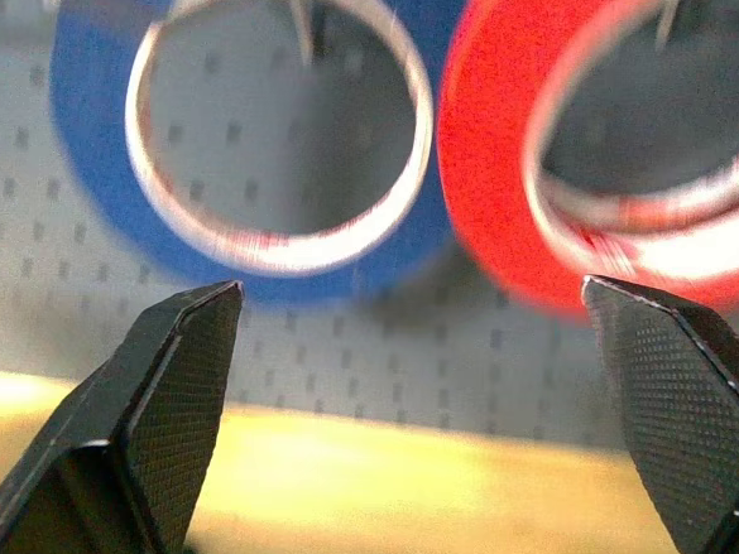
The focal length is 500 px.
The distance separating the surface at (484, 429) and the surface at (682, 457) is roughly twenty-two centimetres.
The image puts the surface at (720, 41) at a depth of fourteen centimetres.
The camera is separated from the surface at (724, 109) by fifteen centimetres.
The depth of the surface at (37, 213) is twenty-four centimetres.
